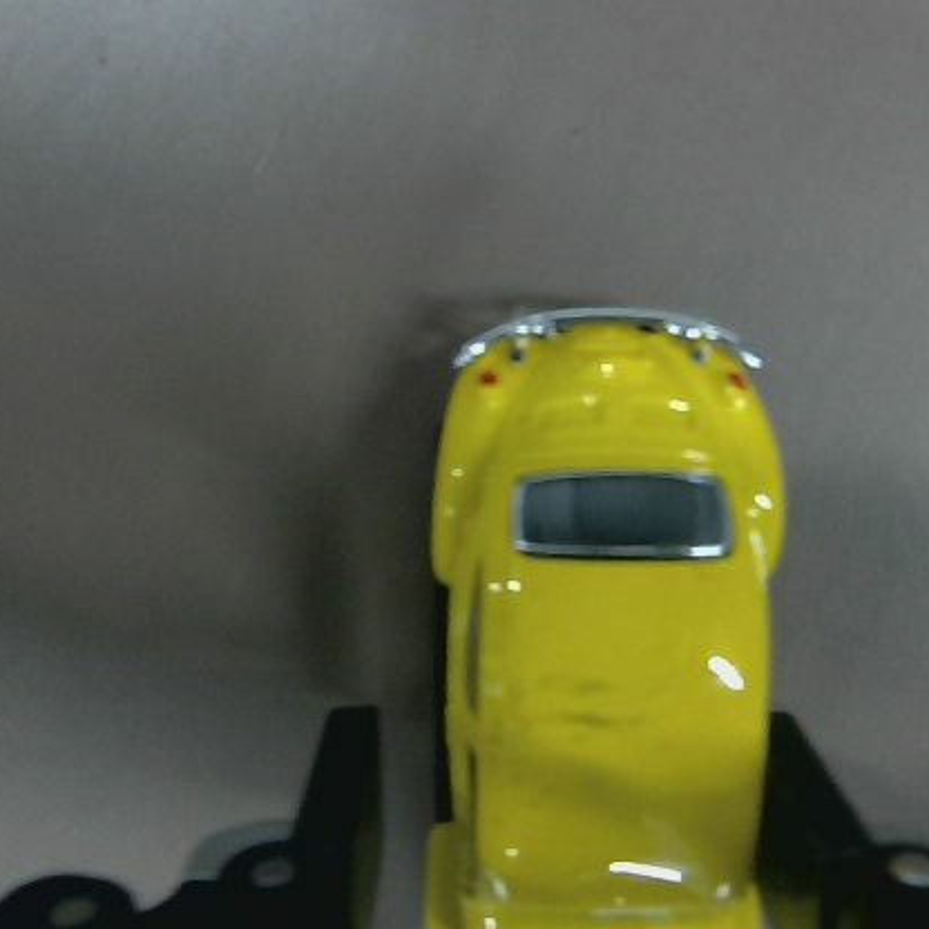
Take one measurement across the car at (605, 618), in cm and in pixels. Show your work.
Real span ≈ 3.8 cm
Endpoints: (448, 617), (768, 621)
Span in the image = √((768 - 448)² + (621 - 617)²) = 320 px
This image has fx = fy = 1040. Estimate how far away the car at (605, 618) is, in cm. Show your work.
Depth = focal length · real span / span in the image = 1040 · 3.8 / 320 = 12.3 cm
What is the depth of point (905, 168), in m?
0.150
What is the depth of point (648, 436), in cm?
12.3
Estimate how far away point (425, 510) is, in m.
0.158
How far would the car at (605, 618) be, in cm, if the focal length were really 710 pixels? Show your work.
Depth = focal length · real span / span in the image = 710 · 3.8 / 320 = 8.4 cm
